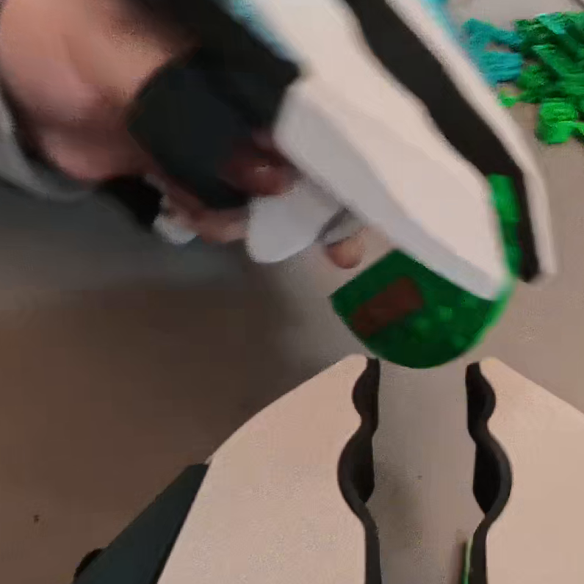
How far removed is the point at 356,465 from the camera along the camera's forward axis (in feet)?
0.310

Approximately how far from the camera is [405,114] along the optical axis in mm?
127

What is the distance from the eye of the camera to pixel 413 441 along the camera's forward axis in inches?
7.05

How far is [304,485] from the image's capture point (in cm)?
8.8

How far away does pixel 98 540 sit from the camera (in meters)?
0.165
